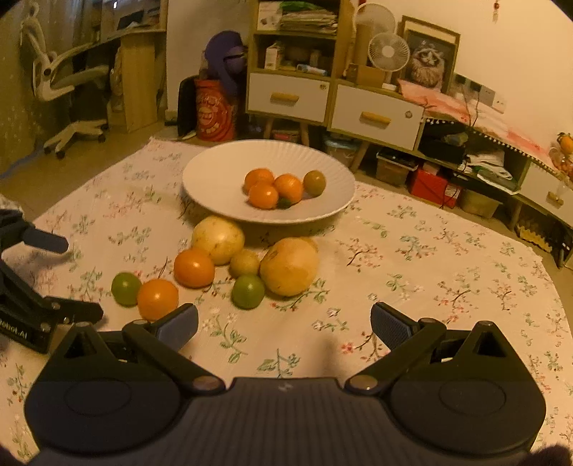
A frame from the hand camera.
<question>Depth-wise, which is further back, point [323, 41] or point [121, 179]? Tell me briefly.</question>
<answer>I'd go with point [323, 41].</answer>
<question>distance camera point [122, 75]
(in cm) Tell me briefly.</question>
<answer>It's about 118.4 centimeters away.</answer>
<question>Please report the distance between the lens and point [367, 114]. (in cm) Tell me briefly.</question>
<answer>It's about 95.4 centimeters away.</answer>
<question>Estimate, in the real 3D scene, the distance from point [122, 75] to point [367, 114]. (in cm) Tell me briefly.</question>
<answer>roughly 146.4 centimeters</answer>
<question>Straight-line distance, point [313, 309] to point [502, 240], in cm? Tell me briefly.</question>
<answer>Roughly 36.3 centimeters.</answer>
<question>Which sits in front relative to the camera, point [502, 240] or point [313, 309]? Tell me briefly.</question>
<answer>The closer one is point [313, 309].</answer>
